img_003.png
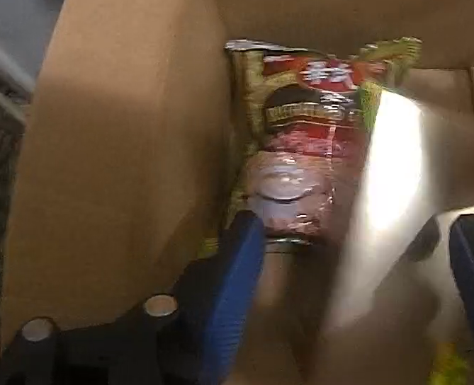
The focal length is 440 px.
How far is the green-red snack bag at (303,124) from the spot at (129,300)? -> 3.4 inches.
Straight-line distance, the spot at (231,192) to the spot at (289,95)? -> 1.7 inches.
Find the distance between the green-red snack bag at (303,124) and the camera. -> 6.1 inches.
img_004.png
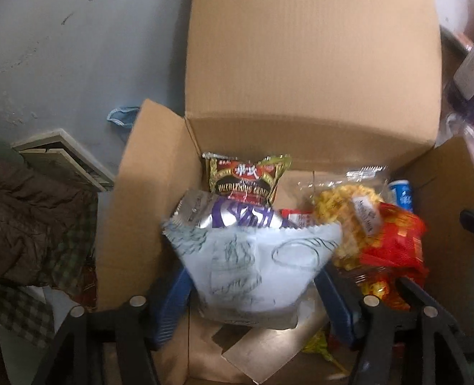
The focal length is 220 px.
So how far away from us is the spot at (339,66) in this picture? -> 5.1 inches.
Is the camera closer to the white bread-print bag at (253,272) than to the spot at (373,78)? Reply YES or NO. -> YES.
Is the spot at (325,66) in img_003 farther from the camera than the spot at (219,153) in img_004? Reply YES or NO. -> NO.
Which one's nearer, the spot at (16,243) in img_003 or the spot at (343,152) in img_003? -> The spot at (16,243) in img_003.
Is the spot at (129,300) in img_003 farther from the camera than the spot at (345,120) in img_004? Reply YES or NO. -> NO.
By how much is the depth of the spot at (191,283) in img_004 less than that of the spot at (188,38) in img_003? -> 1.7 inches.
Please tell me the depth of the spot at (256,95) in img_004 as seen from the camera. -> 5.8 inches.
